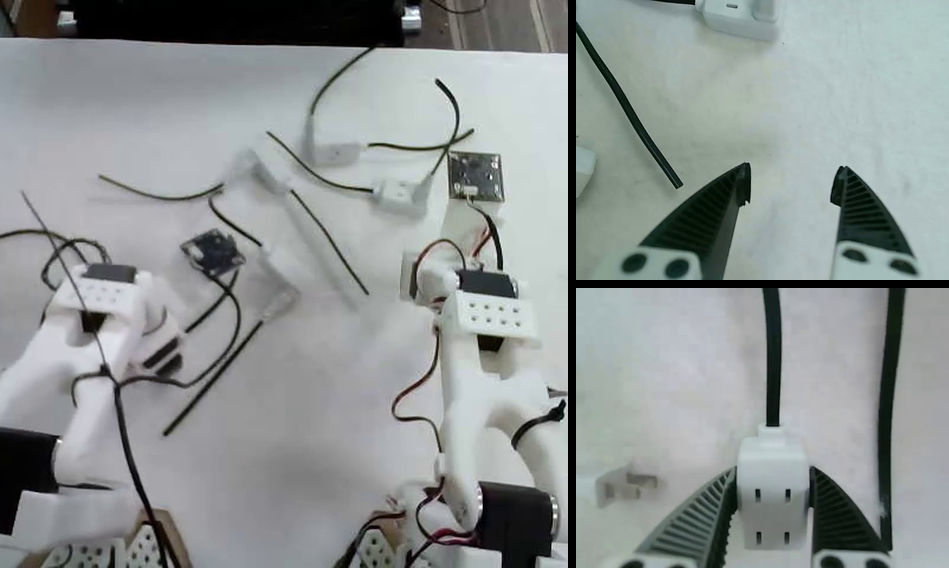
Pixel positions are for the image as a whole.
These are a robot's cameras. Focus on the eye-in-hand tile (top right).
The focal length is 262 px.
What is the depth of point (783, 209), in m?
0.172
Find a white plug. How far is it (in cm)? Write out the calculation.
Pixel: (740, 17)
Edges: (705, 20), (777, 20)
Size in pixels = 777 - 705 = 72 px
True size ≈ 4.9 cm
Distance = focal length × true size / size in pixels = 262 × 4.9 / 72 = 17.8 cm
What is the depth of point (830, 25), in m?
0.180
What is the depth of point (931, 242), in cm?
17.0
